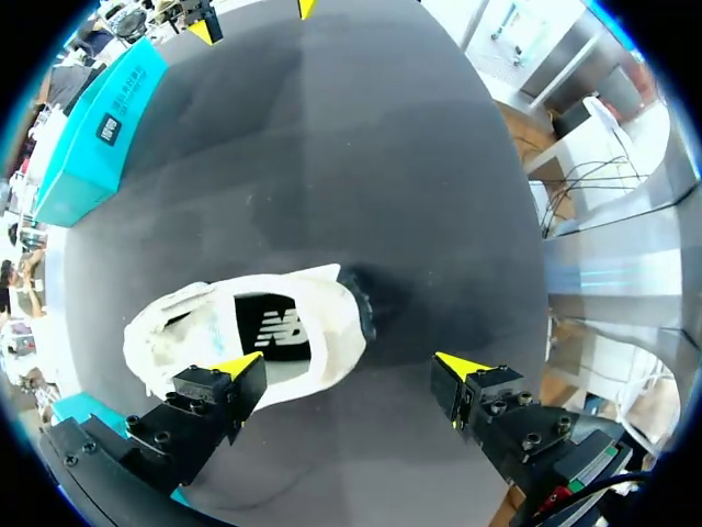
the shoe at 258,335 z-depth (centimeters): 18
3D dist the shoe at 258,335 to point 365,270 (centimeters): 12
range to point 365,270 (centimeters): 23
point 182,392 camera distance (centimeters): 6
more remote of point 273,355 and point 434,334: point 434,334
sensor-to-point 384,169 distance (centimeters): 23
